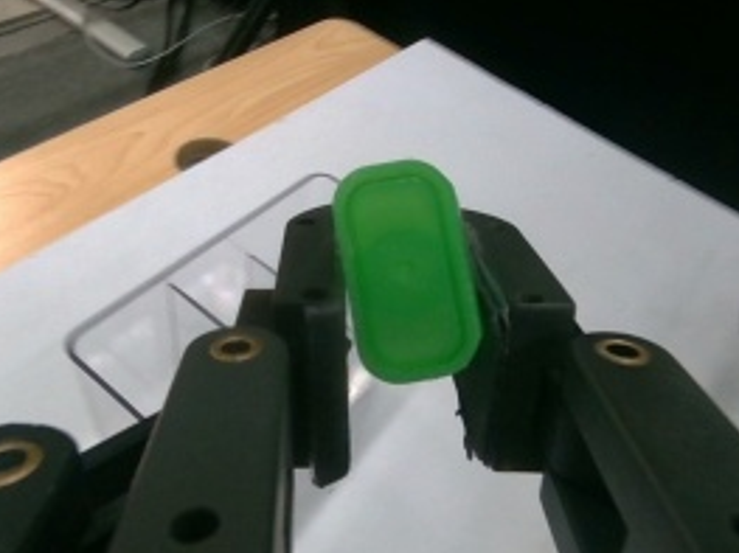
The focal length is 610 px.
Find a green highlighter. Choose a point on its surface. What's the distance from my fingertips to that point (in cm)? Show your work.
Where the fingertips would meet: at (381, 291), depth ≈ 10.8 cm
Green highlighter: at (397, 211), depth ≈ 9.1 cm
Forward = object depth - fingertip depth = 9.1 - 10.8 = -1.7 cm
Right of the fingertips ≈ 0.2 cm
Down from the fingertips ≈ -1.1 cm
Straight-line distance = √(forward² + right² + down²) = √((-1.7)² + 0.2² + (-1.1)²) = 2.0 cm
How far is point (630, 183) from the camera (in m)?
0.472
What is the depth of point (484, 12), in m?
0.679
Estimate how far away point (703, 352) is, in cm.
37.5
